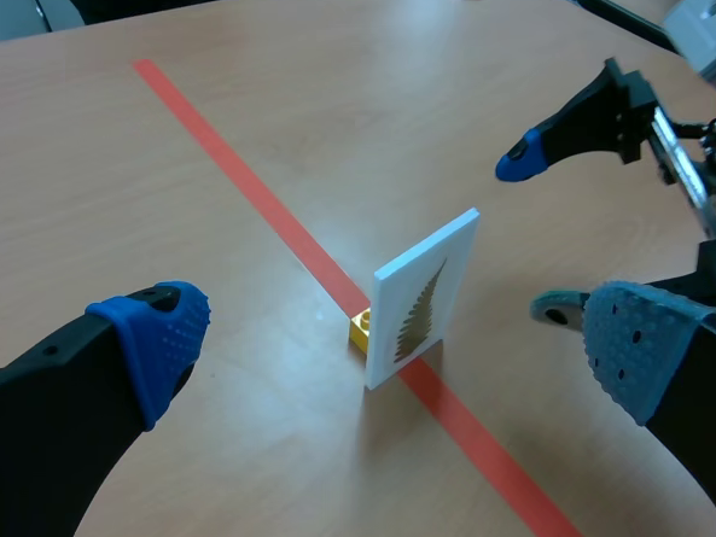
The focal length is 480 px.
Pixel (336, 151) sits 0.40 metres from the camera.
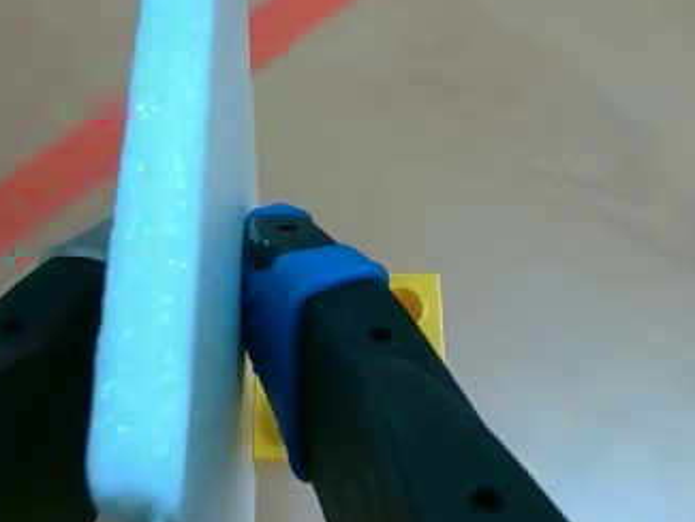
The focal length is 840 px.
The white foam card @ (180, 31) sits 0.08 metres from the camera.
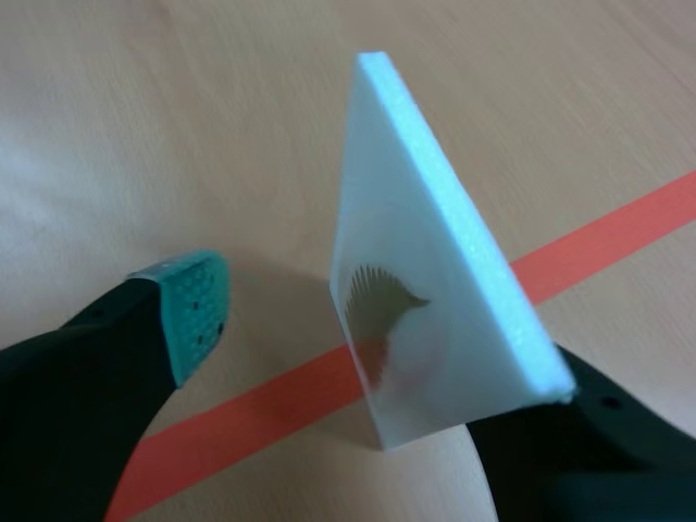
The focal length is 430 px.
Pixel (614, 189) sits 0.21 metres from the camera.
